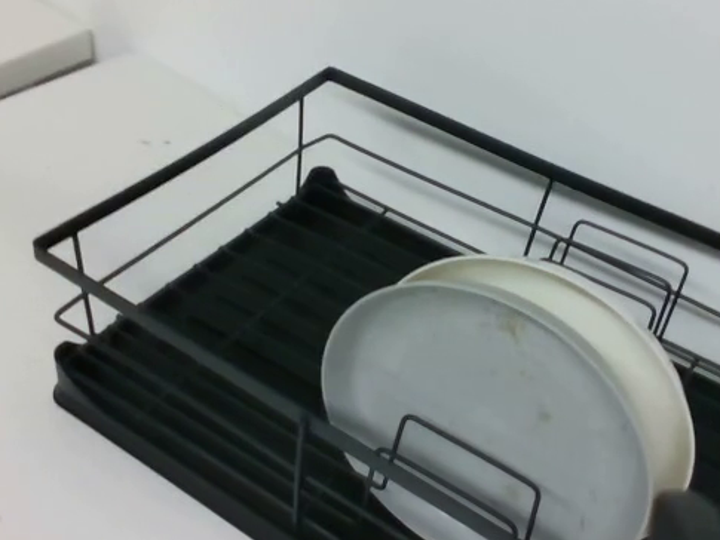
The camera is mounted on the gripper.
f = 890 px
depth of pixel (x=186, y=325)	0.58 metres
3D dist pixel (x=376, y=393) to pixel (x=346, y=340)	0.03 metres
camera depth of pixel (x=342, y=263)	0.64 metres
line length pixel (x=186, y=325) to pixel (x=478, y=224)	0.25 metres
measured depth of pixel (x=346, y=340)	0.48 metres
